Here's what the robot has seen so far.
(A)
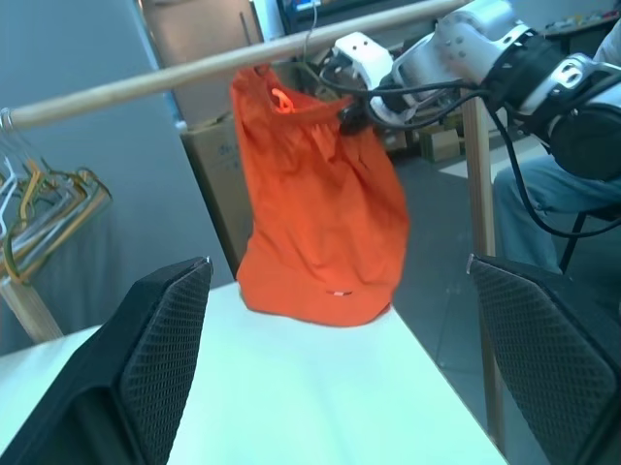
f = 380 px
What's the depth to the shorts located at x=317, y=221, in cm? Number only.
51.8
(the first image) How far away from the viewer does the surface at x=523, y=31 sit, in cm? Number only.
32.0
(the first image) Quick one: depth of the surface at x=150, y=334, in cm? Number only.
6.6
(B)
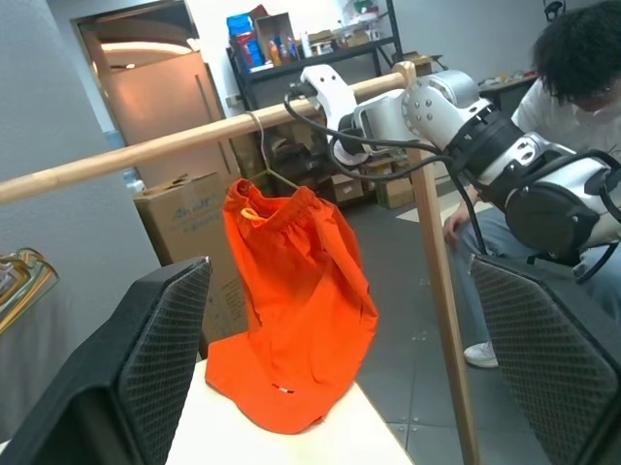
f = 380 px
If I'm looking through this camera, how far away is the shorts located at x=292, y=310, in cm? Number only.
50.2
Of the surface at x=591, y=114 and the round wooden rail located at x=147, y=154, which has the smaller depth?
round wooden rail located at x=147, y=154
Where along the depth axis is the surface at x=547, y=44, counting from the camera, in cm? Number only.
80.8
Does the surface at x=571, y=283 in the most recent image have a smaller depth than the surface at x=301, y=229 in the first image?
Yes.
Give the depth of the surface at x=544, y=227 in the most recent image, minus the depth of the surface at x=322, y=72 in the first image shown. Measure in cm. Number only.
-13.3
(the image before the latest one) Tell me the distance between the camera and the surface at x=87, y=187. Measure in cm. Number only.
68.6
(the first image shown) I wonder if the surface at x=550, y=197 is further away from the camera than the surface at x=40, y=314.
Yes.
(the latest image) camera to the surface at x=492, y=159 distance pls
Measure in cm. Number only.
33.1
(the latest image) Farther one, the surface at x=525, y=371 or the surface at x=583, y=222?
surface at x=583, y=222
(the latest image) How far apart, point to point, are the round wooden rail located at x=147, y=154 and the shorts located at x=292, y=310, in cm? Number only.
26.2
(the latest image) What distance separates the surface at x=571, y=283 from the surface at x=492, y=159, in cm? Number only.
29.0
